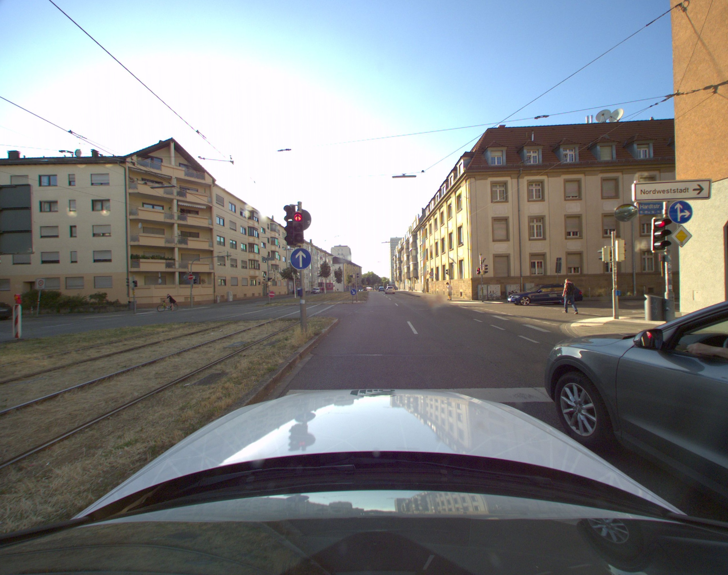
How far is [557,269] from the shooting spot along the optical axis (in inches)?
894

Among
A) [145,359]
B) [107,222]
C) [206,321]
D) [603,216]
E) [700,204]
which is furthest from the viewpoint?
[107,222]

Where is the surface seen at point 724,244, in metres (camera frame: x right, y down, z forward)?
(9.71, -1.12, 7.44)

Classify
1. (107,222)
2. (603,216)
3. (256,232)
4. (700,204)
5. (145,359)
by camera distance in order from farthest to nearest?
(256,232), (107,222), (603,216), (700,204), (145,359)

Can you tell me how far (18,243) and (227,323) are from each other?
20.4 feet

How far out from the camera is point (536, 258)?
2509 centimetres

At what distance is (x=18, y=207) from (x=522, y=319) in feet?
55.0

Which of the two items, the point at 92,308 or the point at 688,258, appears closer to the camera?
the point at 688,258

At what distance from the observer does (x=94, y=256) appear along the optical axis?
97.3 feet

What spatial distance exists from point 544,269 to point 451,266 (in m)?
9.35

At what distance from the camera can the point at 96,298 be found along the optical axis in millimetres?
26752

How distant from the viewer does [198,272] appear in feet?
111

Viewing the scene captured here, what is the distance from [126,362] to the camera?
5.67m

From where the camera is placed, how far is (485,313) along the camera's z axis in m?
14.0

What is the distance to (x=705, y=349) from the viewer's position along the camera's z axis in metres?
2.11

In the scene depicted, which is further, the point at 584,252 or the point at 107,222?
the point at 107,222

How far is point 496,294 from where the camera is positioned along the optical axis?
80.2 ft

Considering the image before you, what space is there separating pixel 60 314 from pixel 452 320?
35.0 meters

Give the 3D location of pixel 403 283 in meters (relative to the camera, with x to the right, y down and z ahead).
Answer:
(9.73, -0.68, 77.57)

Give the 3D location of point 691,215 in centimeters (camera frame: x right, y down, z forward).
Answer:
(961, -208, 811)

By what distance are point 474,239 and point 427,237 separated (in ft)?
58.5

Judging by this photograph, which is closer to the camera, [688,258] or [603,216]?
[688,258]

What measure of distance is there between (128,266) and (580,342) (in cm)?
3794
